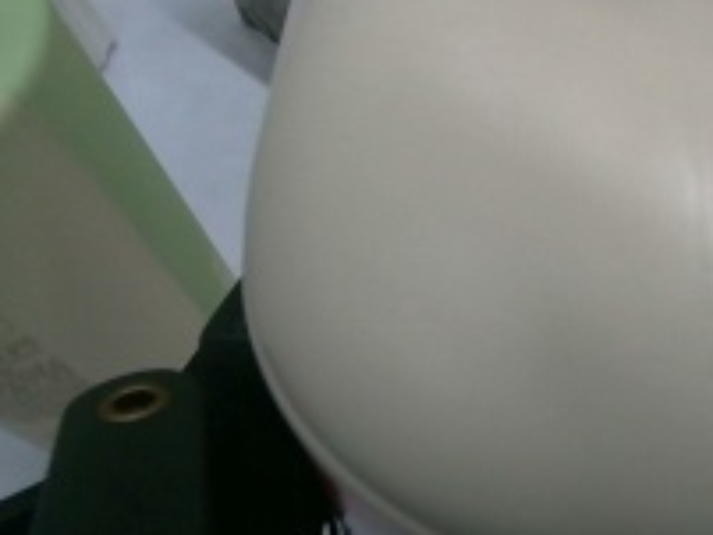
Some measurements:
what is distance of pixel <101, 310> to the camera
Round it. Approximately 0.20m.
Pixel <164, 331> farther than pixel <54, 129> by? Round it. 0.06m.
Identify the one closer to the camera: pixel <179, 104> or pixel <498, 426>. Pixel <498, 426> is closer.
